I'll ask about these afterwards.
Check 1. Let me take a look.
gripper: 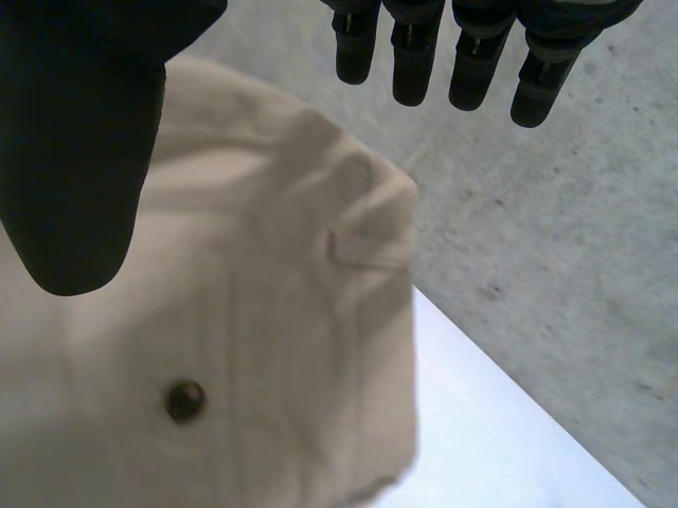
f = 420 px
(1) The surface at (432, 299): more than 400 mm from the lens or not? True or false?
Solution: true
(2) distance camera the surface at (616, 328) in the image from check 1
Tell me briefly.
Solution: 504 mm.
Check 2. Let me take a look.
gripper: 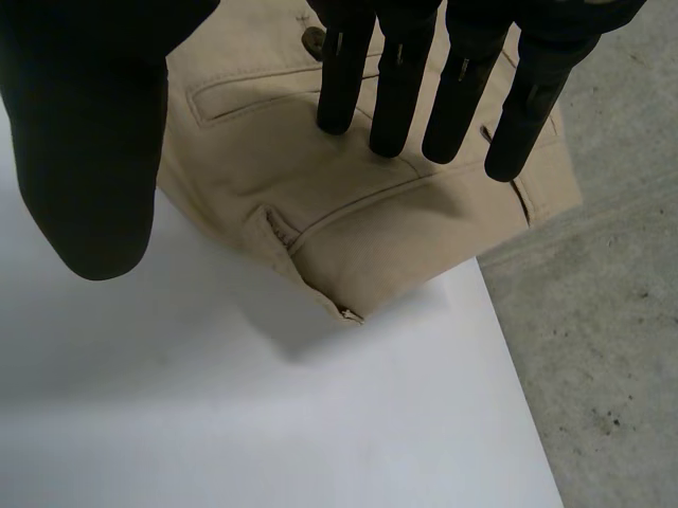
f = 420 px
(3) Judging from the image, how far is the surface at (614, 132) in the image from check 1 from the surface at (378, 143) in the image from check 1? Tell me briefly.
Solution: Estimated: 302 mm.
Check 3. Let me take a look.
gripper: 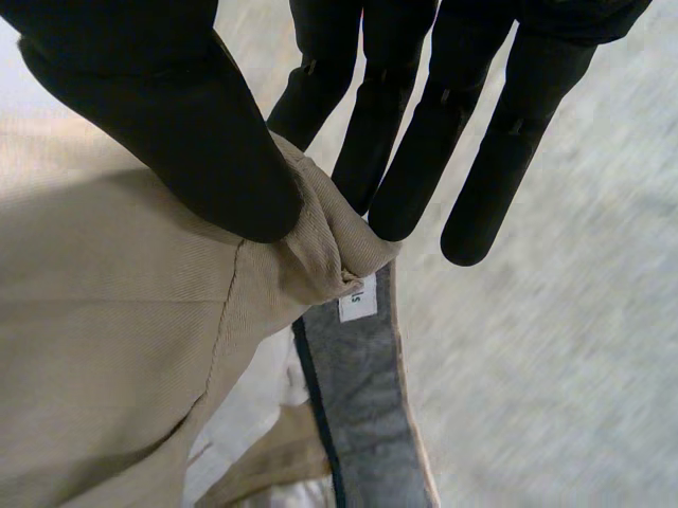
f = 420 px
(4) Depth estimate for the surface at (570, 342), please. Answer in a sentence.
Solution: The surface at (570, 342) sits about 520 mm away.
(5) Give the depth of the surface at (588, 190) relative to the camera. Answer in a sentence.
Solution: I'd say 531 mm.
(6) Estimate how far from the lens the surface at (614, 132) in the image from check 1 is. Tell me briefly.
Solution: Roughly 488 mm from the viewpoint.
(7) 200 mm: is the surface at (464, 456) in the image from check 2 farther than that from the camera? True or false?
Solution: true
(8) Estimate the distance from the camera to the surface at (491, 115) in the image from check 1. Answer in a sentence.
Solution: It's roughly 551 mm from the lens.
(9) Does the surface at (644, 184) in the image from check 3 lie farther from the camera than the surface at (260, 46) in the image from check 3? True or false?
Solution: false
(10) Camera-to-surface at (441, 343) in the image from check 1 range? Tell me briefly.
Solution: About 558 mm.
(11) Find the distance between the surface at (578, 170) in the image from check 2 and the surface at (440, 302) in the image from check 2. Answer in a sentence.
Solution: I get 247 mm.
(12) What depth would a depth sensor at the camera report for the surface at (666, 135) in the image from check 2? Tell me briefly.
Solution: Maybe 460 mm.
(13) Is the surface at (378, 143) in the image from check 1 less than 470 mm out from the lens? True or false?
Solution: false
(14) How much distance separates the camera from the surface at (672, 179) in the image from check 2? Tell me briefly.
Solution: Depth: 446 mm.
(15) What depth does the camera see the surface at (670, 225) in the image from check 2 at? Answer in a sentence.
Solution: It's 437 mm away.
